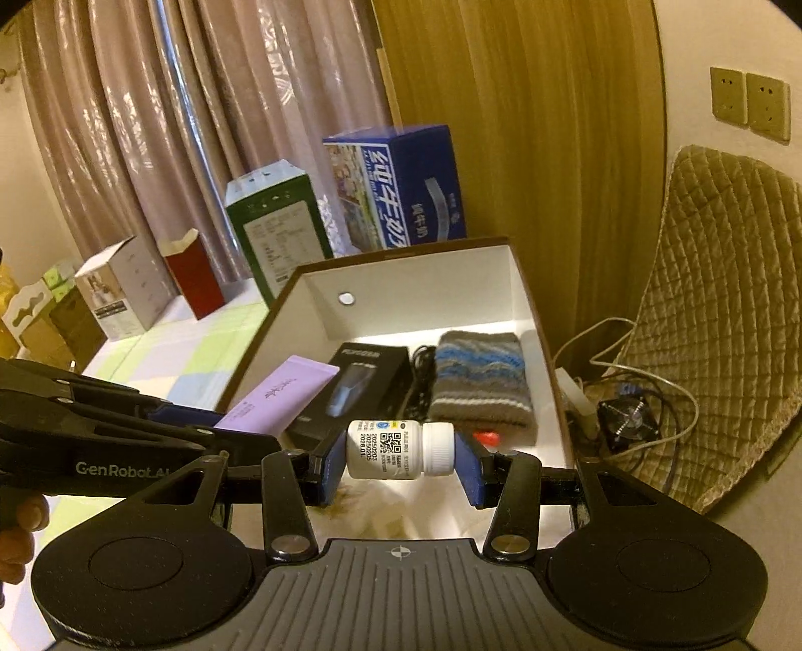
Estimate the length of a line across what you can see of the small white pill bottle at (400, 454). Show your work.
Physical size ≈ 2.3 cm
Opposite edges: (400, 420), (400, 478)
Size in the image = 478 - 420 = 58 px
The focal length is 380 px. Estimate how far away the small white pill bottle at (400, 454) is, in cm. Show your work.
Distance = focal length * physical size / size in the image = 380 * 2.3 / 58 = 15.1 cm
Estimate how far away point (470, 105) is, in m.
0.506
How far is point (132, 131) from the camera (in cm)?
111.7
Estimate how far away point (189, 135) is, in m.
1.158
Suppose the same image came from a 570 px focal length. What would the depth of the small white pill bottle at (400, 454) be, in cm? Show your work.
Distance = focal length * physical size / size in the image = 570 * 2.3 / 58 = 22.6 cm
